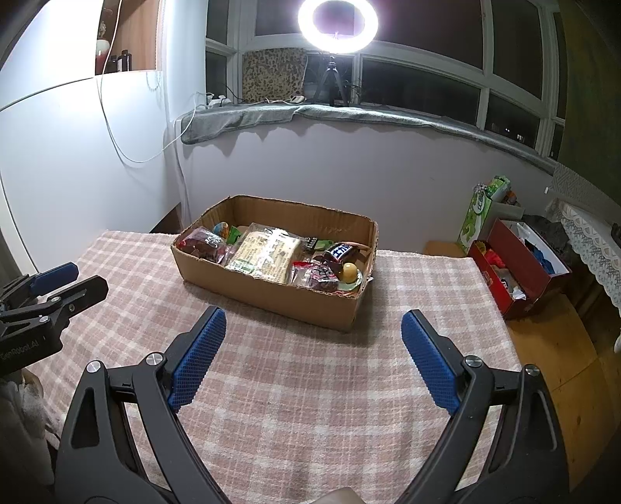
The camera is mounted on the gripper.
Determine whether the chocolate bar seen at (341, 251) or the windowsill seen at (349, 114) is closer to the camera. -> chocolate bar
Which is closer: pixel (118, 176), the pale flat pack seen at (268, 255)? -> pale flat pack seen at (268, 255)
What is the distance between the camera and the yellow ball seen at (349, 272) (cm)? Round it. Digits only. -> 31
Say which is more distant from the camera: the cardboard box seen at (268, 295) or pixel (448, 195). -> pixel (448, 195)
Where along the depth axis is the plaid cloth seen at (303, 388), counting from the camera (cm)? Round it. Digits only. -> 21
